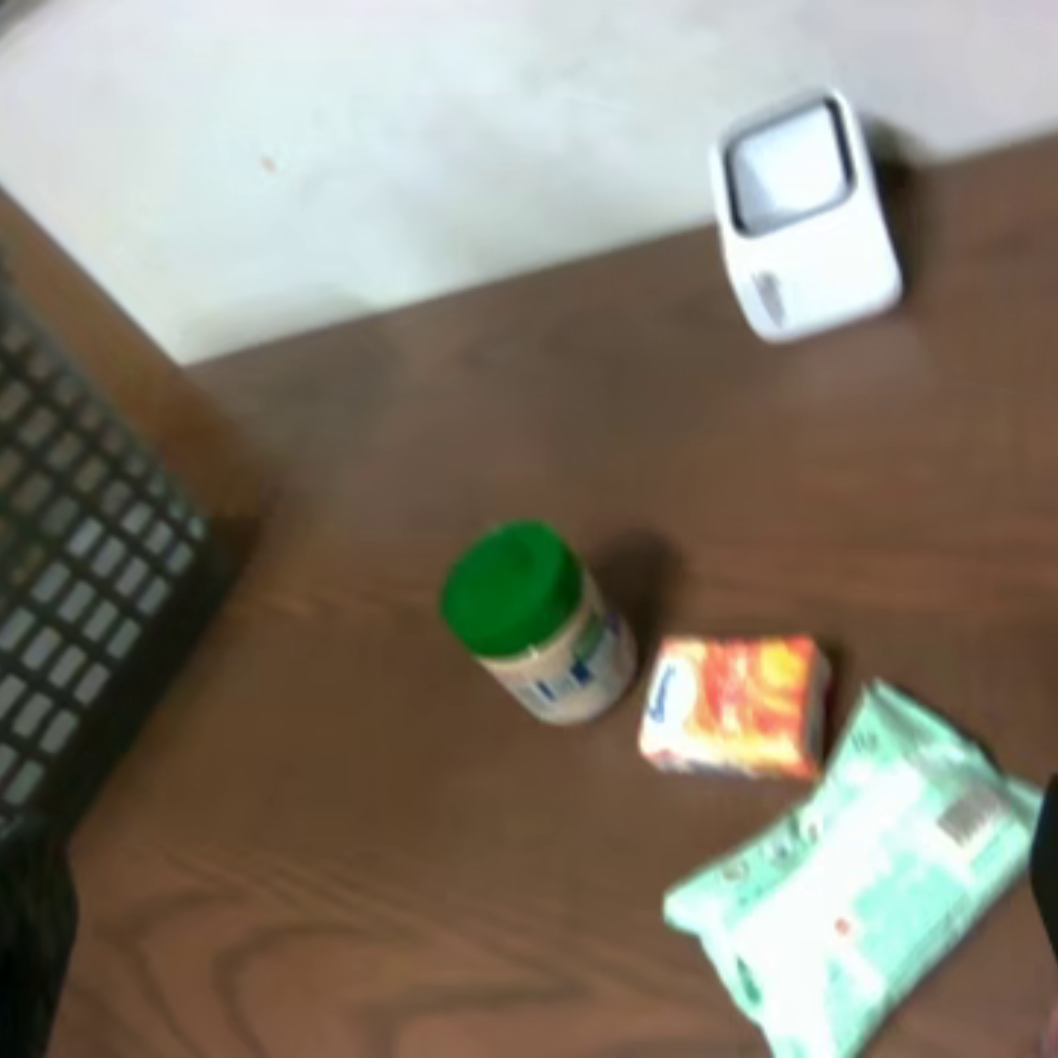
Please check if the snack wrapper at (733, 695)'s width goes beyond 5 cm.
yep
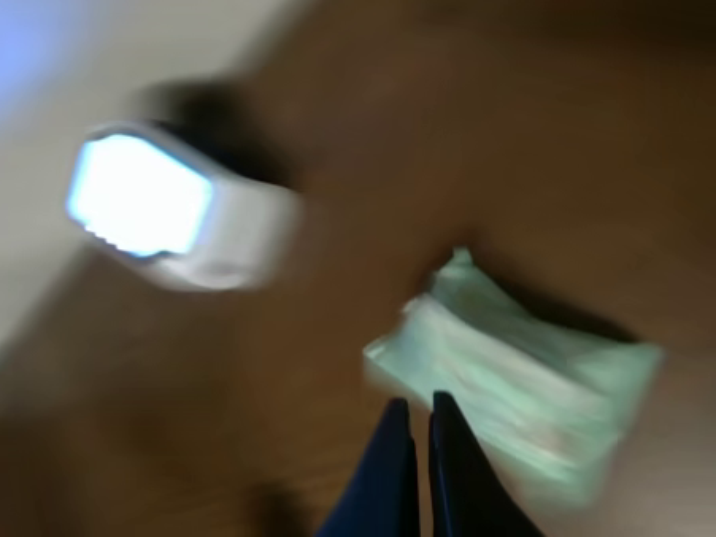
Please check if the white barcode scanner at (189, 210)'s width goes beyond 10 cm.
yep
